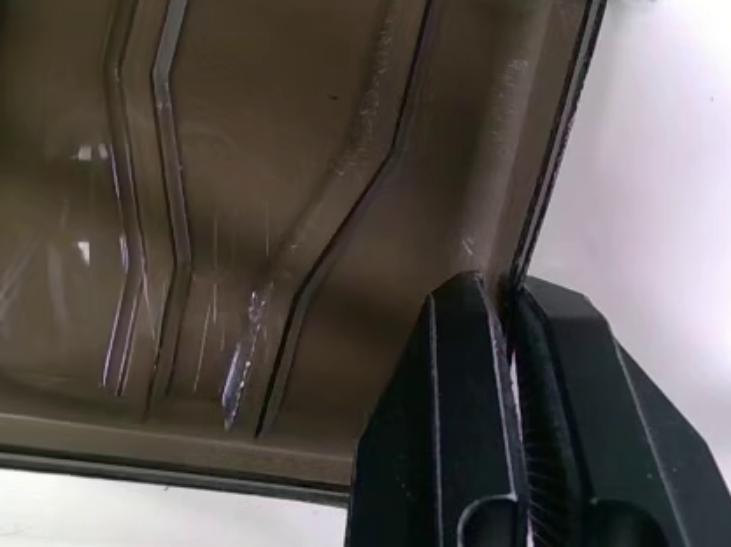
In three-dimensional space, how far apart are the spot at x=169, y=423 and the spot at x=95, y=169 (centimetres)? Roughly is fine.
Roughly 4 cm

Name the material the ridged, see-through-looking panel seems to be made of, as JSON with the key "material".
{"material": "plastic"}

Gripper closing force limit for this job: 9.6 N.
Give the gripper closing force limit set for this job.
9.6 N

How far away does the spot at x=95, y=169 sit from the point where this was shot (centimetres)? Roughly is fine.
Roughly 10 cm

From where this photo was taken, how far away is the spot at x=111, y=35 (centimetres)? Roughly is fine.
Roughly 9 cm

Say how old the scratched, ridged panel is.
Can't tell from the photo.

please estimate depth for the lid located at x=195, y=135
Report lengths in centimetres. Roughly is fine.
Roughly 10 cm

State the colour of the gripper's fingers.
Black.

